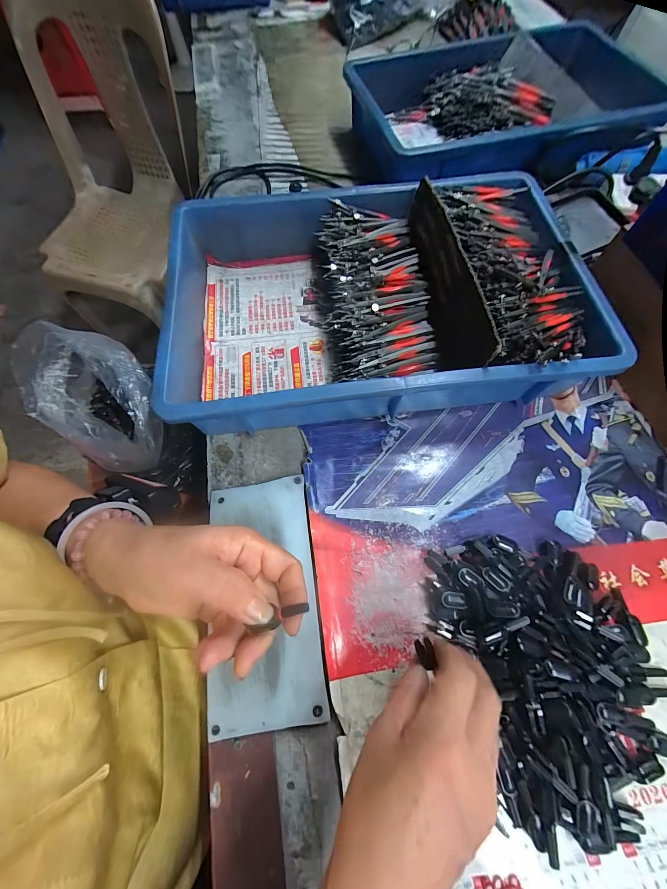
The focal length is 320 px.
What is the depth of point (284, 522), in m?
0.280
